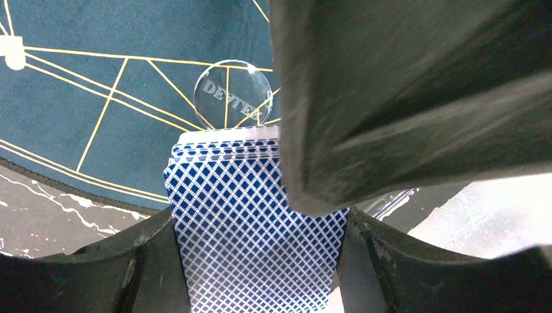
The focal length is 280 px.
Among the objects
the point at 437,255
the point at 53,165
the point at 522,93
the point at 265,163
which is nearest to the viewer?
the point at 522,93

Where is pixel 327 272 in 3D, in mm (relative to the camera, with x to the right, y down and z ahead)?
(24, 49, 121)

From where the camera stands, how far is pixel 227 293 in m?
0.12

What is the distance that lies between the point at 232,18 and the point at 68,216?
0.764 feet

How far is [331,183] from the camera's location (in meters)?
0.07

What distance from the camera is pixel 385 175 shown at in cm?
6.7

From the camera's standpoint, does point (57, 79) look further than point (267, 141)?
Yes

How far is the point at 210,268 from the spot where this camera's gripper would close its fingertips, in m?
0.05

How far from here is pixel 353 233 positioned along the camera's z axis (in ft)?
0.33

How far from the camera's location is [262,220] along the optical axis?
102mm

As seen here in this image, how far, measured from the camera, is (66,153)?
0.755 feet

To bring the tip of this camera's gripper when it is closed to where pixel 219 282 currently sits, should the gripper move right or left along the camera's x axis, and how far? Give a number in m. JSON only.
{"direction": "left", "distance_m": 0.018}

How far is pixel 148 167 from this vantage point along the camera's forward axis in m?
0.25

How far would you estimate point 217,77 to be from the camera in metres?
0.22

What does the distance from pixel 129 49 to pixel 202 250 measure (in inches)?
6.65

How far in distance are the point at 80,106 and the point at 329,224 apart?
211 millimetres

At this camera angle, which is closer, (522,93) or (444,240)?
(522,93)

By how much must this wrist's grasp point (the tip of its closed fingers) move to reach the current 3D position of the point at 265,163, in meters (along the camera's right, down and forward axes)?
(0.000, -0.016, -0.057)

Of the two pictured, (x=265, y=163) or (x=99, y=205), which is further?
(x=99, y=205)

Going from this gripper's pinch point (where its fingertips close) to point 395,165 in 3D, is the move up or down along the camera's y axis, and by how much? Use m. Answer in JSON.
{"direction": "up", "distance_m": 0.016}

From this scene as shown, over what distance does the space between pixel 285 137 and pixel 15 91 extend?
24.0cm

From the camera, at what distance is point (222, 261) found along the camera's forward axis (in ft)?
0.35

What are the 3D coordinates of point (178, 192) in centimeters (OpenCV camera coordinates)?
(-3.0, 1.1, 9.2)

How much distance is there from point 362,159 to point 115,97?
214 mm

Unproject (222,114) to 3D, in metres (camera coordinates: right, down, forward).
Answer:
(-0.039, -0.037, 0.231)

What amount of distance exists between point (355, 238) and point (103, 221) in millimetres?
261

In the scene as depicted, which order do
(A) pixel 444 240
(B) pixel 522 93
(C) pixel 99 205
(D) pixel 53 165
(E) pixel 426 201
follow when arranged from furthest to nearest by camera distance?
1. (A) pixel 444 240
2. (E) pixel 426 201
3. (C) pixel 99 205
4. (D) pixel 53 165
5. (B) pixel 522 93
